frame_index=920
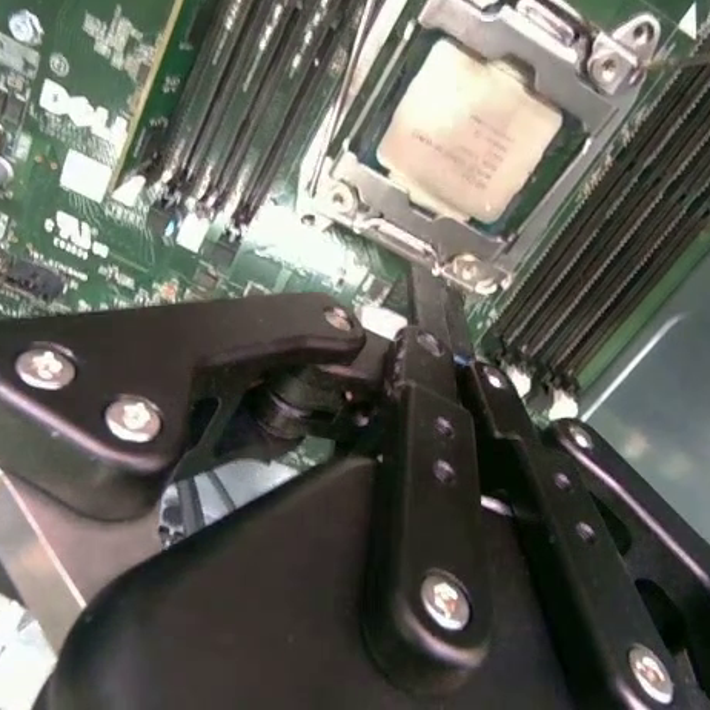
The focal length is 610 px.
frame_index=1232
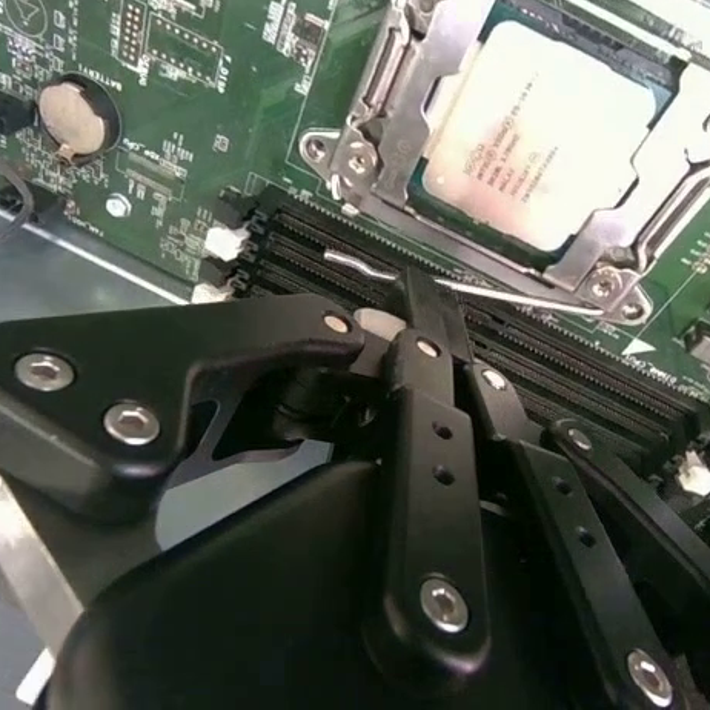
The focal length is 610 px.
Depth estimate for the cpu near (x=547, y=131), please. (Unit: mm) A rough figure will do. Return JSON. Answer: {"value_mm": 136}
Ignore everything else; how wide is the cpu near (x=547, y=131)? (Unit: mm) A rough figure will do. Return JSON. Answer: {"value_mm": 44}
